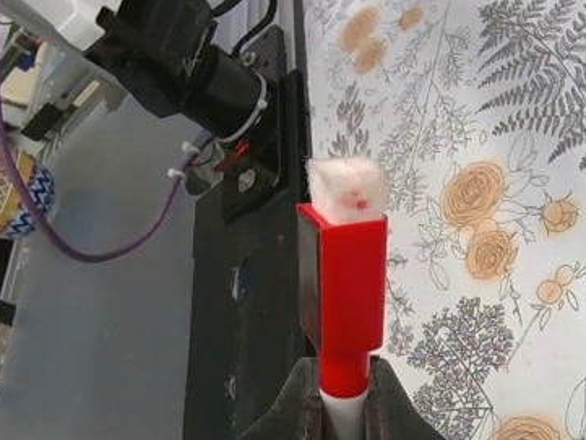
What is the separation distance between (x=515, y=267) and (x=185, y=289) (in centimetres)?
30.2

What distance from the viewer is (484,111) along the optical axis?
0.36m

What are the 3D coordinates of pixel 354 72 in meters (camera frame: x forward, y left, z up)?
(0.482, -0.046, 0.108)

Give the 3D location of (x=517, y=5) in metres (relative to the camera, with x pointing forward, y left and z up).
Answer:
(0.383, -0.134, 0.127)

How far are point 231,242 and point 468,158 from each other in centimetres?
21.6

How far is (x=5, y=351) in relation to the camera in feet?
2.61

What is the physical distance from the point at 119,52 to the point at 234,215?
0.463 feet

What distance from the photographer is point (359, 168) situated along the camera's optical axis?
0.10m

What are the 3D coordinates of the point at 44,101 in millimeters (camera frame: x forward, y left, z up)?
(1075, 391, 184)

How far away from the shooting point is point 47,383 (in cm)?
65.9

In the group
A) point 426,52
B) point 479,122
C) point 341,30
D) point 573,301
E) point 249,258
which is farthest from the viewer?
point 341,30

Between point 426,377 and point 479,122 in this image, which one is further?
point 479,122

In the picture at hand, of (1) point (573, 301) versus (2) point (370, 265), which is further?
(1) point (573, 301)

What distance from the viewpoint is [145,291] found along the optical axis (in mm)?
582

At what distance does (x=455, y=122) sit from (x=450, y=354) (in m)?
0.14

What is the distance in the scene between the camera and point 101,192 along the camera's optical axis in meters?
0.78

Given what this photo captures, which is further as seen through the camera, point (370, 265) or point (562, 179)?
point (562, 179)

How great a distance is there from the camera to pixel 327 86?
1.647 ft

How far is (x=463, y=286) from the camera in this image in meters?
0.32

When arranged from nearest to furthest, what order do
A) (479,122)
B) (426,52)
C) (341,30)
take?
(479,122)
(426,52)
(341,30)

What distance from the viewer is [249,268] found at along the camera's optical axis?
471 millimetres

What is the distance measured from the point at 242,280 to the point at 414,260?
0.526 ft

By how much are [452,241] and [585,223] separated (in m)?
0.07
